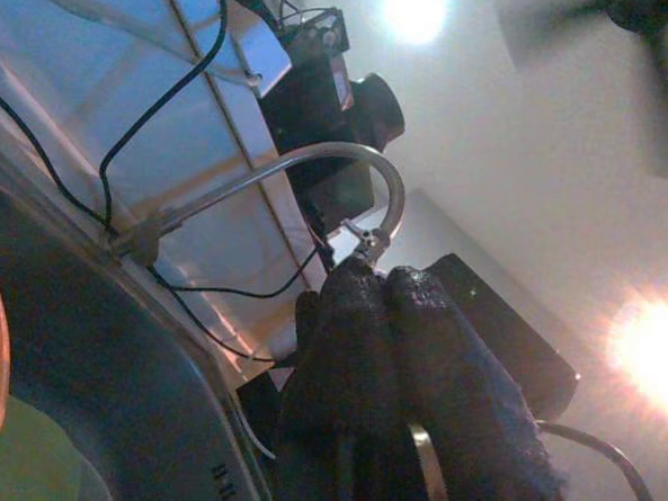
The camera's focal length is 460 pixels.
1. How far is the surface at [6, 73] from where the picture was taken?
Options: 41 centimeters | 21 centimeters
41 centimeters
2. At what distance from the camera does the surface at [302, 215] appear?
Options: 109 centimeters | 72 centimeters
72 centimeters
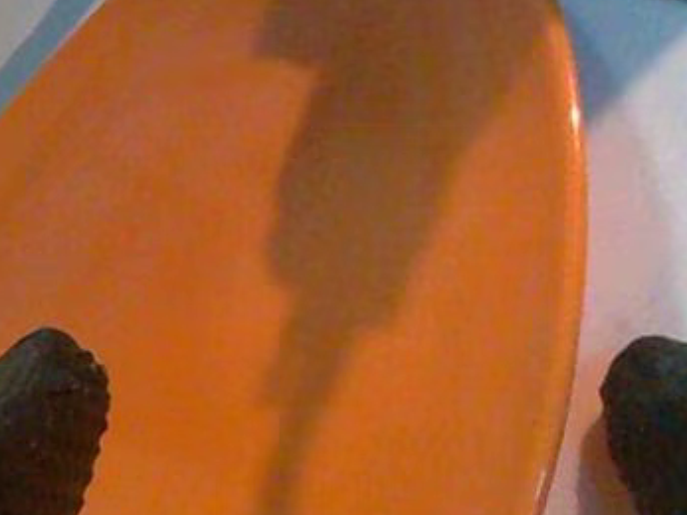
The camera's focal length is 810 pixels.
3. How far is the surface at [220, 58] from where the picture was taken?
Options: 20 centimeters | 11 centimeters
20 centimeters
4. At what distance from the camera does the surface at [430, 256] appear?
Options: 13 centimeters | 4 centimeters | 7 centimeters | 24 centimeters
13 centimeters
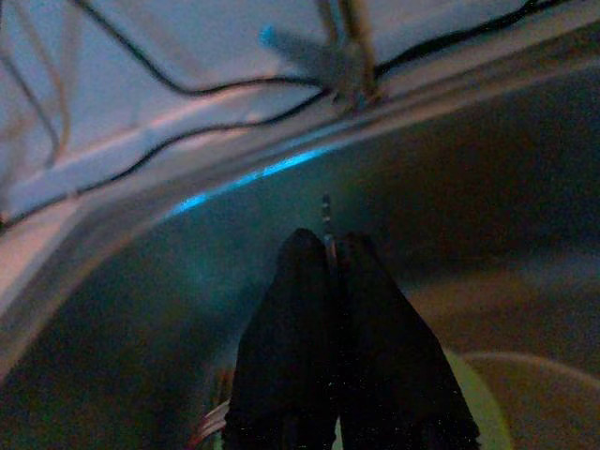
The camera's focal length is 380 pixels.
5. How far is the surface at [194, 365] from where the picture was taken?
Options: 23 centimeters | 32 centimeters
32 centimeters
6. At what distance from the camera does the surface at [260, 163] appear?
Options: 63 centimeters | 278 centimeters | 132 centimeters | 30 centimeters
30 centimeters
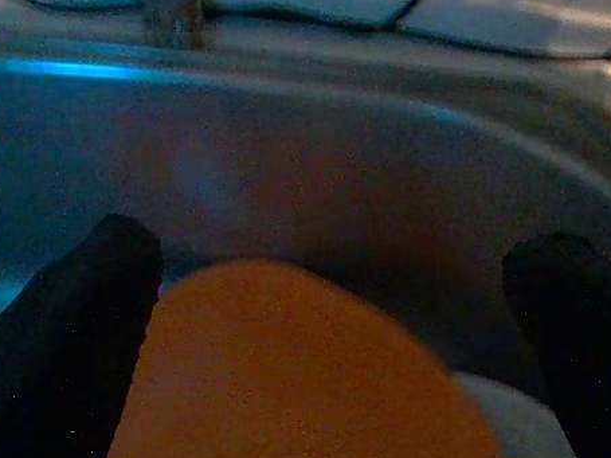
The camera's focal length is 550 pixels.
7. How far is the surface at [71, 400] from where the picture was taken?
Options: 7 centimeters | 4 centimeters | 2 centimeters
7 centimeters
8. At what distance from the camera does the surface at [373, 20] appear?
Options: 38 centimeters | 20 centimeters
38 centimeters
